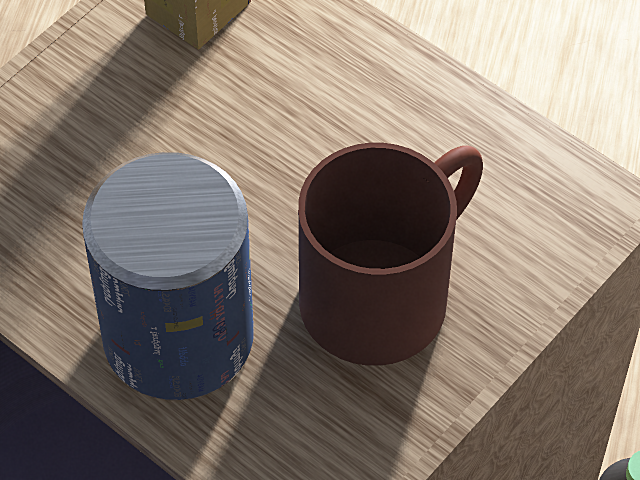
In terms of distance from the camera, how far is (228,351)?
93.0 cm

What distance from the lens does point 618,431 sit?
1631 millimetres

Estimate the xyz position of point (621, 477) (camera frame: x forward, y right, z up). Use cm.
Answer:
(145.9, 22.3, -17.6)

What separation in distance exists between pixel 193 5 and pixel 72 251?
0.15 metres

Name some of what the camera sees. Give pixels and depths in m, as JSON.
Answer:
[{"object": "can", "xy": [171, 274], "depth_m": 0.862}]

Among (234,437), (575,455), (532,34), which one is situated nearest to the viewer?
(234,437)

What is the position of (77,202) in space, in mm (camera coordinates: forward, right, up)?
(1015, -125, 19)

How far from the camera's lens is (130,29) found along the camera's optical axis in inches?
42.41

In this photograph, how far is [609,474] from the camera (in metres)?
1.48

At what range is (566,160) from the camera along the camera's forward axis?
1.03m

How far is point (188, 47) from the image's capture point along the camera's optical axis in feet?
3.51

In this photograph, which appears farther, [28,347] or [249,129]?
[249,129]

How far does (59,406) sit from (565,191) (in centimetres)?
31.3

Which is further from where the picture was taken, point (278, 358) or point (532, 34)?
point (532, 34)

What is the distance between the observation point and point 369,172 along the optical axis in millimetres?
948

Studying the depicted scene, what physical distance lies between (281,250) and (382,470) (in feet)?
0.44

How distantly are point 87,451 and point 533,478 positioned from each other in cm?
25.2

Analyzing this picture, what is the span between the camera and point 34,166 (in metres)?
1.03
